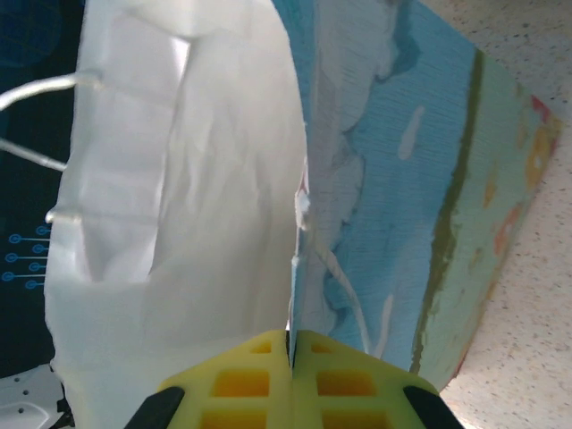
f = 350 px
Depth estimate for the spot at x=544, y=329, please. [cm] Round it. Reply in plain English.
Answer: Estimated at 25 cm.
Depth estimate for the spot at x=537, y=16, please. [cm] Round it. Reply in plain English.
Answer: Somewhere near 28 cm.
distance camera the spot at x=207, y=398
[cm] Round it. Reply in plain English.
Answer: About 6 cm from the camera.
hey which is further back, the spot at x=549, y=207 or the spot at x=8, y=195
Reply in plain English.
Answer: It's the spot at x=8, y=195.
